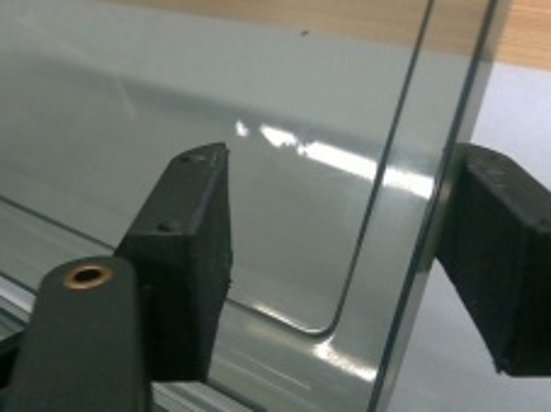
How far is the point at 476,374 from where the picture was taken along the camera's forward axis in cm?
12.3

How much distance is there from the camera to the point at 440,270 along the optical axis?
0.458 ft

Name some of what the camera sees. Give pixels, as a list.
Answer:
- lid (185, 66)

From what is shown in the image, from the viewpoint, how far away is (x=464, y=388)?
12.2cm

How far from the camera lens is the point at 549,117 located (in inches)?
6.54

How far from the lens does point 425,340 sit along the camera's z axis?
131 mm

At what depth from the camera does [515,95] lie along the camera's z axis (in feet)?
0.575

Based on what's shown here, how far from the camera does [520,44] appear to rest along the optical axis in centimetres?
22.3
